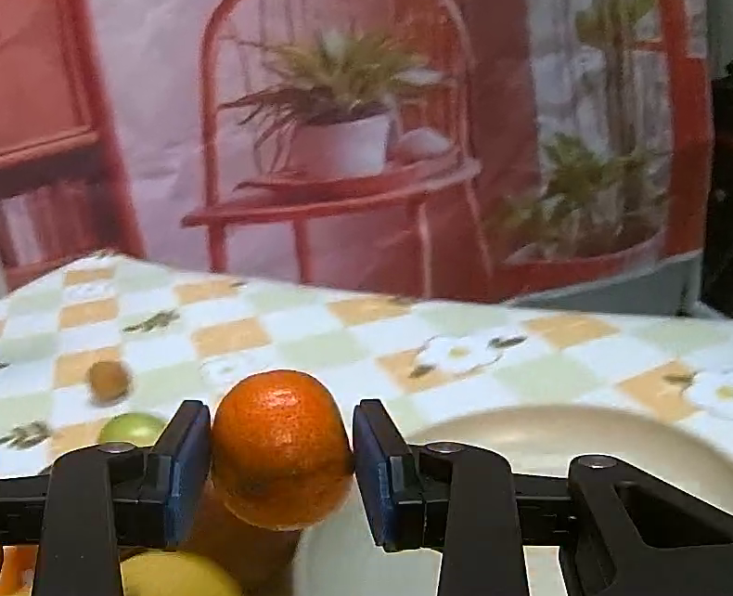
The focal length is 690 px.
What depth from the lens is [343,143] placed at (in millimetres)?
988

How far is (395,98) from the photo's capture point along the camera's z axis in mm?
988

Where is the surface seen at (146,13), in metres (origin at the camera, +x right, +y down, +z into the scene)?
(-0.288, -0.378, 0.835)

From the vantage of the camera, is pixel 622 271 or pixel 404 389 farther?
pixel 622 271

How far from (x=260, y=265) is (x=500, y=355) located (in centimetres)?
62.3

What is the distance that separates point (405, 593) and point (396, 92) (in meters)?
0.83

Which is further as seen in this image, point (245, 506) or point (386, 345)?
point (386, 345)

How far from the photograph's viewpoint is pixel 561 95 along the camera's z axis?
106.8 centimetres

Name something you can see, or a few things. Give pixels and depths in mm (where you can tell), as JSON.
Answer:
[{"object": "orange", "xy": [281, 447], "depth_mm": 131}, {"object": "worktop", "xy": [593, 349], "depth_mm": 445}, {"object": "bowl", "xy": [639, 459]}]

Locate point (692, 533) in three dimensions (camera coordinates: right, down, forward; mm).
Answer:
(42, 30, 78)

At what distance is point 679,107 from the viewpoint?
3.729ft

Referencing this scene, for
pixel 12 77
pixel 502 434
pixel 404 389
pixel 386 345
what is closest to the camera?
pixel 502 434

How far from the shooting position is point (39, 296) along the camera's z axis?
2.084 feet

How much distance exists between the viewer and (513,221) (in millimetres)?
1122

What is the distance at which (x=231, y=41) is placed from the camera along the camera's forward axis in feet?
2.91

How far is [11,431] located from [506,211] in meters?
0.87

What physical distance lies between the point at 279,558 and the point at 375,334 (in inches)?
9.89

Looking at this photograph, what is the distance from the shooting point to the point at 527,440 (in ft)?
1.10
